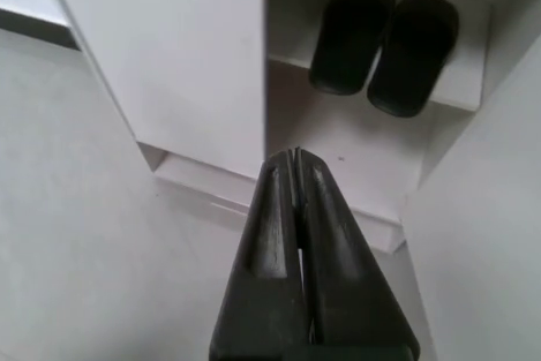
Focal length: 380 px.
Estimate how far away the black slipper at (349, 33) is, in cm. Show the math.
Physical span ≈ 8.6 cm
Edge pixels: (322, 24), (380, 44)
Apparent span = √((380 − 322)² + (44 − 24)²) = 61 px
Depth = focal length × physical span / apparent span = 380 × 8.6 / 61 = 53.6 cm
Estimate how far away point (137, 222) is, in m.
0.797
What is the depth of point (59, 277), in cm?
74.8
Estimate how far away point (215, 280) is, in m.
0.734
